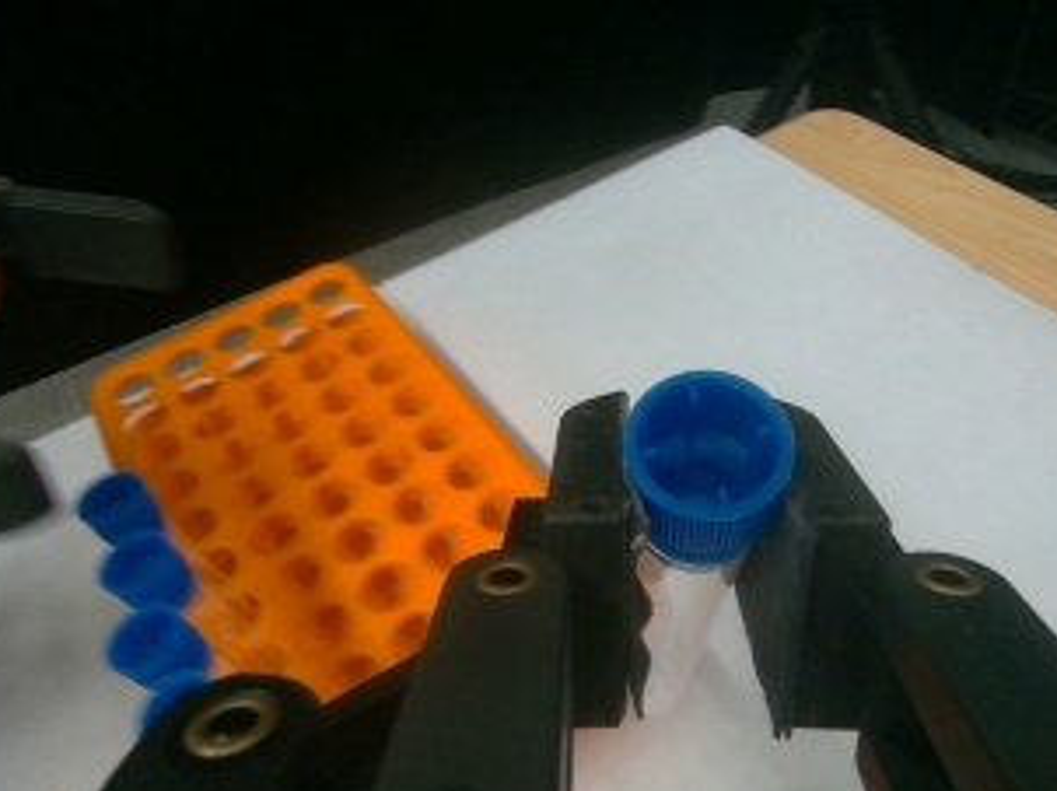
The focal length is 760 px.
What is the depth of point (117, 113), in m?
0.888
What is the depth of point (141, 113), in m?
0.901
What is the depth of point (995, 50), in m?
1.253
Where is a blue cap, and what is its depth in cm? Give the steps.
Position in the image: (141, 575)
Endpoints: (119, 546), (180, 607)
Apparent span = √((180 − 119)² + (607 − 546)²) = 86 px
True span ≈ 2.1 cm
Depth = focal length × true span ÷ apparent span = 760 × 2.1 ÷ 86 = 18.6 cm
